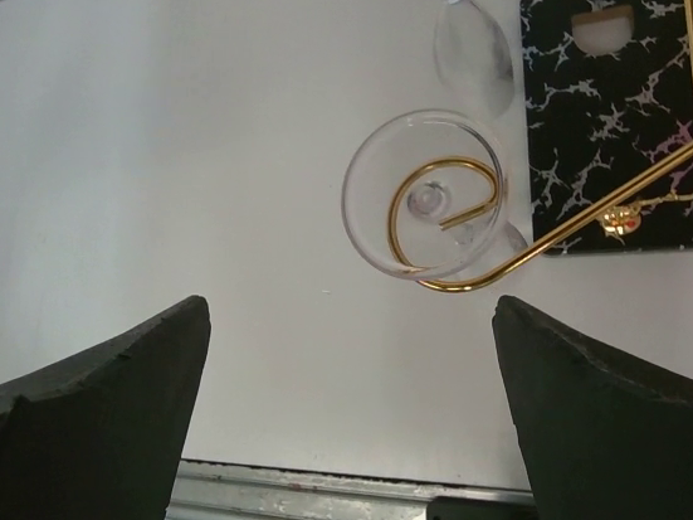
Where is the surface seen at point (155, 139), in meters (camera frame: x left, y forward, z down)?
(0.251, 0.643, -0.159)

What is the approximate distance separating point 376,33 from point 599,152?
0.28 metres

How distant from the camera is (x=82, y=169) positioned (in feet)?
2.25

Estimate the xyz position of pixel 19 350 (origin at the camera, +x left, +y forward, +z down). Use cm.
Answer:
(44.7, 67.8, 12.4)

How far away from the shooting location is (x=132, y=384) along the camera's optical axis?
0.10 m

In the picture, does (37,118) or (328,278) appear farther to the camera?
(37,118)

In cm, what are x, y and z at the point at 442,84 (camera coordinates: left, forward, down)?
(-9.9, 50.3, -18.2)

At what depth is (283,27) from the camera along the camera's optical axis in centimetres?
59.3

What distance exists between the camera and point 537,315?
0.12 m

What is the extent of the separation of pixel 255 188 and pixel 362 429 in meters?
0.29

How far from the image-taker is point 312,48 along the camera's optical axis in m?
0.57

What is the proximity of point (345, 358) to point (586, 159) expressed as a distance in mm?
292

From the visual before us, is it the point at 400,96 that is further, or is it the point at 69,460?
the point at 400,96

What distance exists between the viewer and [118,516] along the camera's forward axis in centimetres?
9.4

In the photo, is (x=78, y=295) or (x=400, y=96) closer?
(x=400, y=96)

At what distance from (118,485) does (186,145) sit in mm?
583

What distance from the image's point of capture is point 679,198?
38.7 centimetres

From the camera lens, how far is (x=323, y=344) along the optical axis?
509 millimetres

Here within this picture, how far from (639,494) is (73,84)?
0.84m

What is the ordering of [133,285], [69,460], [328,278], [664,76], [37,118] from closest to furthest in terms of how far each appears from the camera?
[69,460]
[664,76]
[328,278]
[133,285]
[37,118]

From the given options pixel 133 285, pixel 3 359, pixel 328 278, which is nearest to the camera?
pixel 328 278

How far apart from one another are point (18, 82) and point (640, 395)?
95.3 cm

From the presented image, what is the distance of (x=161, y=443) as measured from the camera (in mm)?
113
